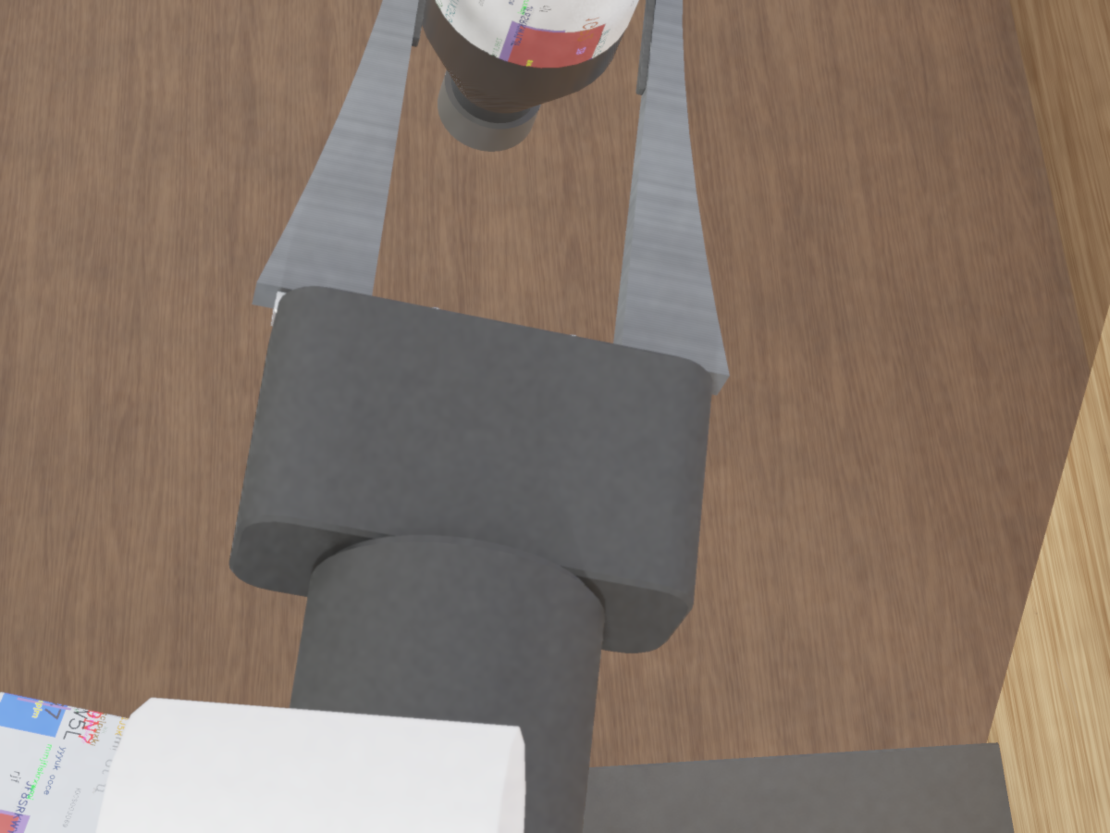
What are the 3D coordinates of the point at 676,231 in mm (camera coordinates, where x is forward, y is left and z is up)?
(611, -31, 47)

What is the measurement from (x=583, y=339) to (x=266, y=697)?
114.5 centimetres

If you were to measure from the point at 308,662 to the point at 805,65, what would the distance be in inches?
59.63

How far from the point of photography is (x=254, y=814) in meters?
0.357

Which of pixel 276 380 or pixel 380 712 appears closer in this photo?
pixel 380 712

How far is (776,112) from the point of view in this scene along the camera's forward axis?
6.426ft

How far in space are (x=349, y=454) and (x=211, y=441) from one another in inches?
49.91

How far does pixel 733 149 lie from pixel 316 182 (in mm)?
1369

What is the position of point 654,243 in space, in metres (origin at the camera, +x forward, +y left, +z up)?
(0.608, -0.025, 0.044)

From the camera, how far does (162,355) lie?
1841 mm

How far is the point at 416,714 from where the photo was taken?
51.2 centimetres

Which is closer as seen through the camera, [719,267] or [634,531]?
[634,531]

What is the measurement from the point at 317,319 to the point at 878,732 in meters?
1.150

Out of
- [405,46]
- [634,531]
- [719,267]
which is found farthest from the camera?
[719,267]

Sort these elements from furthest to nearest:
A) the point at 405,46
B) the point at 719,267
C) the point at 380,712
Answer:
1. the point at 719,267
2. the point at 405,46
3. the point at 380,712

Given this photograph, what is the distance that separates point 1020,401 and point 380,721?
1.468 meters

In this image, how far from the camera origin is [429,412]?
55.5cm

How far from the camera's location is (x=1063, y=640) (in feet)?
2.532

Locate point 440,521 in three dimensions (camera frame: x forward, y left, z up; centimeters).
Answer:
(54.4, 2.6, -2.4)

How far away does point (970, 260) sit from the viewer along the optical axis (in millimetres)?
1870

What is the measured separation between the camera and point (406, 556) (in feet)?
1.738

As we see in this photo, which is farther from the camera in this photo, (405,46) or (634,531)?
(405,46)

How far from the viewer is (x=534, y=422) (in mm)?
559
